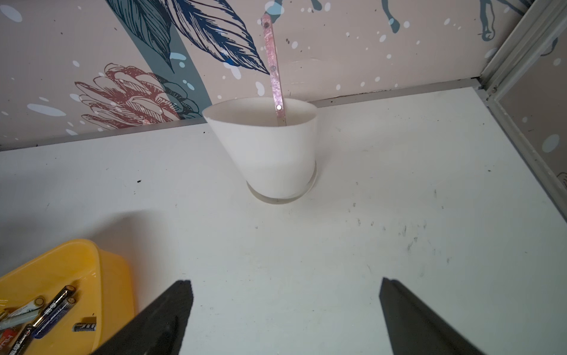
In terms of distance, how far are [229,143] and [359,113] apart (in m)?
0.28

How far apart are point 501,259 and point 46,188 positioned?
748 mm

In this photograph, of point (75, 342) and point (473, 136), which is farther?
point (473, 136)

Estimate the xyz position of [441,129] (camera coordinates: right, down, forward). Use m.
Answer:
(0.278, -0.078, 0.352)

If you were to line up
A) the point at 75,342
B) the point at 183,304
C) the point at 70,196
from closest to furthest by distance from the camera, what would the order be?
1. the point at 183,304
2. the point at 75,342
3. the point at 70,196

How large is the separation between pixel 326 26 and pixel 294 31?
5.5 centimetres

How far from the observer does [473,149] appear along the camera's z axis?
32.9cm

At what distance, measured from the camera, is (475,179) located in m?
0.30

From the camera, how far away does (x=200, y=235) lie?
30.7 cm

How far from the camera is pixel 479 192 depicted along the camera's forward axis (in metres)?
0.29

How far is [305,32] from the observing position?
347 millimetres

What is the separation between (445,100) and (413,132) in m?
0.10

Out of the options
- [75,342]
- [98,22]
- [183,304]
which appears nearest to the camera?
[183,304]

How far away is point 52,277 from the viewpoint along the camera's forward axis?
28.2 centimetres

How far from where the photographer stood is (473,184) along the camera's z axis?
0.987ft

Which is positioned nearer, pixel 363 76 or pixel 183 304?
pixel 183 304

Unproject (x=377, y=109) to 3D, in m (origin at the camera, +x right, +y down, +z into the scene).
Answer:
(0.180, -0.122, 0.386)

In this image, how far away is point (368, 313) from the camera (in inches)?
9.46

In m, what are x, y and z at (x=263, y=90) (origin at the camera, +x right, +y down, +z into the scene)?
(-0.044, -0.176, 0.433)

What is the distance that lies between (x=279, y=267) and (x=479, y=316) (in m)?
0.23

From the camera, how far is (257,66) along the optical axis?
1.287 feet

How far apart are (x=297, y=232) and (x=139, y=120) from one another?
1.530 ft

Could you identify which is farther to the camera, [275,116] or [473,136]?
[473,136]
